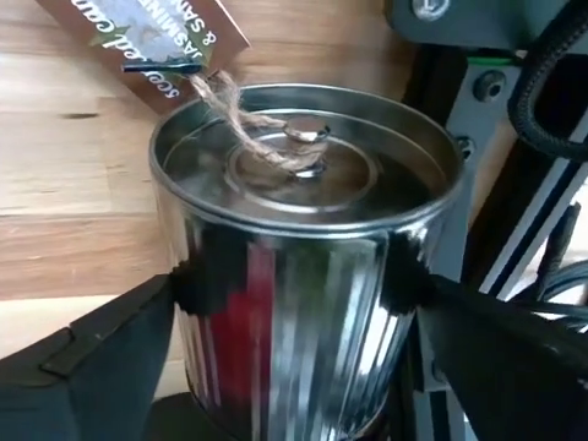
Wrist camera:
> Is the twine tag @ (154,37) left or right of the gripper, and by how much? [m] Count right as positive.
-0.040
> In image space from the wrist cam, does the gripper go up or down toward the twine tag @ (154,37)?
up
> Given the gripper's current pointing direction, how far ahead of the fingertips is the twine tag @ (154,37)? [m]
0.019
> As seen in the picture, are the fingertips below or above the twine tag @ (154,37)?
below
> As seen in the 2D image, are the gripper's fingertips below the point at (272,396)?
no
